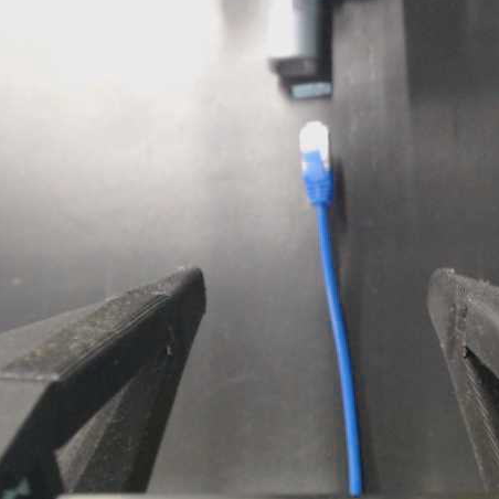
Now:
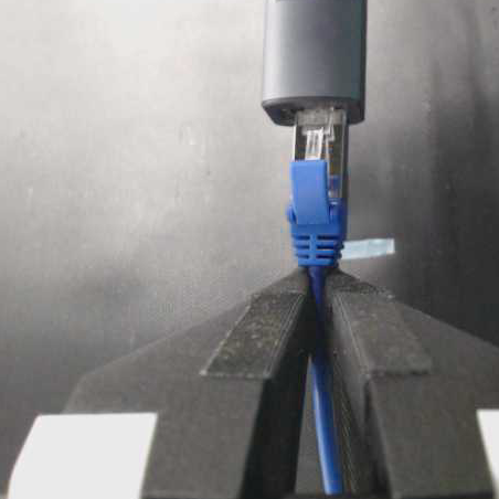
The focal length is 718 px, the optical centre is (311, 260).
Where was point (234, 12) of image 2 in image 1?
out of view
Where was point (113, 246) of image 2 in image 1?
[139, 91]
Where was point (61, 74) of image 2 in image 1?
out of view
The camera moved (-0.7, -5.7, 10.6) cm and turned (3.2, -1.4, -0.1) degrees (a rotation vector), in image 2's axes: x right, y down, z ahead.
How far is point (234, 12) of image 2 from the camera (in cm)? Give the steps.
Match in image 1: out of view, so can't triangulate
Depth ≈ 26.4 cm
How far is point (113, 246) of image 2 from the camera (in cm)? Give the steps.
Match in image 1: (139, 91)
Lens distortion: small
Corrected for the turn = (139, 91) rotated by (-3.2, 1.4, 0.1) degrees = (160, 133)
Disparity in y = 133 − 246 = -113 px
Pixels from centre = 133 − 260 = -127 px
Depth = (focal length × move down − pixels from centre × move ahead) / disparity = (718 × (-5.7) − (-127) × 10.6) / (-113) = (-4092.6 − (-1346.2)) / (-113) = -2746.4 / (-113) = 24.3 cm
